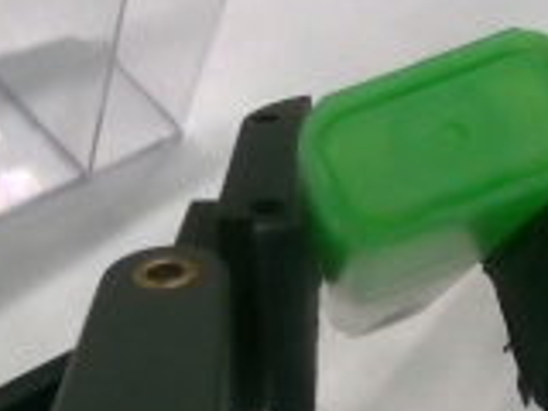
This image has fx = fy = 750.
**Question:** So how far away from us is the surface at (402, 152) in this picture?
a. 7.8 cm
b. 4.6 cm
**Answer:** a. 7.8 cm

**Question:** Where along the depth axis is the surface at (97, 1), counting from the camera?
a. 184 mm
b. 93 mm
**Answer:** a. 184 mm

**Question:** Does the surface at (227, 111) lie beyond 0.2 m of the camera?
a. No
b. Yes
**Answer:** b. Yes

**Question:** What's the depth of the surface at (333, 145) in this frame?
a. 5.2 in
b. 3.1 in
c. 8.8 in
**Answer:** b. 3.1 in

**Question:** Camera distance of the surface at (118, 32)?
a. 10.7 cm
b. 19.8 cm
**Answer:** b. 19.8 cm

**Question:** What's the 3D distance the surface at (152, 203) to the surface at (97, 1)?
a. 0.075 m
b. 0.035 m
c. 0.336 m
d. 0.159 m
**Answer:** a. 0.075 m

